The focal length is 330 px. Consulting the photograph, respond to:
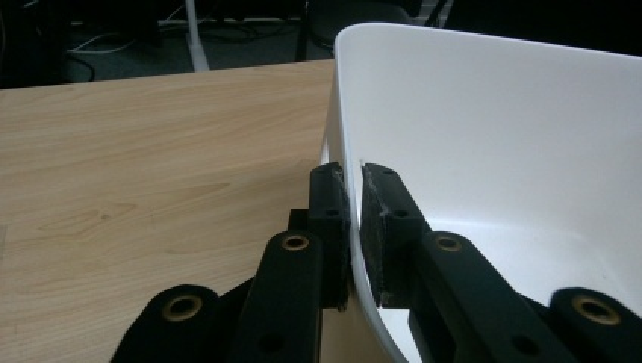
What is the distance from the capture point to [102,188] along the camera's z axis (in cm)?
26.1

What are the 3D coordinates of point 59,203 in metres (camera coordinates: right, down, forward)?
(-0.198, 0.016, 0.247)

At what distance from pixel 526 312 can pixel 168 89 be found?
15.60 inches

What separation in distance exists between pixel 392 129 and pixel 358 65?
52 millimetres

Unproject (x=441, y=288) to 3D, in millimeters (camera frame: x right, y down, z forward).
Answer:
(23, 20, 63)

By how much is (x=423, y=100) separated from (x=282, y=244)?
0.590ft

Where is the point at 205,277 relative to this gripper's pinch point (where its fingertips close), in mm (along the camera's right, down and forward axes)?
(-87, 57, 106)

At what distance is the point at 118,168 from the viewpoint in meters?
0.278

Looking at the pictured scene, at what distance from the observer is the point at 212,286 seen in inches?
8.47

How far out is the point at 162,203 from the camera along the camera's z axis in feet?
0.847

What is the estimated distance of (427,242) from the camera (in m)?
0.073

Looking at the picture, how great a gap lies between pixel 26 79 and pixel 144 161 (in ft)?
3.893

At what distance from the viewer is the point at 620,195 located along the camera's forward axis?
245 mm

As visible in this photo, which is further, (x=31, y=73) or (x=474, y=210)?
(x=31, y=73)

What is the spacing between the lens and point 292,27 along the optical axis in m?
2.050

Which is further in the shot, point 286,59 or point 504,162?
point 286,59

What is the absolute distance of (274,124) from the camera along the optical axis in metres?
0.347

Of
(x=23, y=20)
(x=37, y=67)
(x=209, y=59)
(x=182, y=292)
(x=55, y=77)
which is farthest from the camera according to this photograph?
(x=209, y=59)

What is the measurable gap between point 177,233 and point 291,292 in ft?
0.677

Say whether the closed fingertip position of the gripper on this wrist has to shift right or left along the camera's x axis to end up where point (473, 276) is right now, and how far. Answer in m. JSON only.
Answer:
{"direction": "right", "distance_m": 0.020}

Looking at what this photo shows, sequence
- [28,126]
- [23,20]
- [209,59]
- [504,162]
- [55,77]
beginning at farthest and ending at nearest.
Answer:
[209,59]
[55,77]
[23,20]
[28,126]
[504,162]

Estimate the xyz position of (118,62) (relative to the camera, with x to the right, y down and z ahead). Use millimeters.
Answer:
(-945, -558, 1525)

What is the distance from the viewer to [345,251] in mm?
83

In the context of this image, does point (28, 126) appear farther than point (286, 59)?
No

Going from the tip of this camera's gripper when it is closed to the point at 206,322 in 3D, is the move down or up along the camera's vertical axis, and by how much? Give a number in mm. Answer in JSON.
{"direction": "down", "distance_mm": 17}

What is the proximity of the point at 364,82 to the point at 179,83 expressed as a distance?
262mm

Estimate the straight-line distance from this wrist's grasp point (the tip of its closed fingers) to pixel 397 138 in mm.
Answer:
133
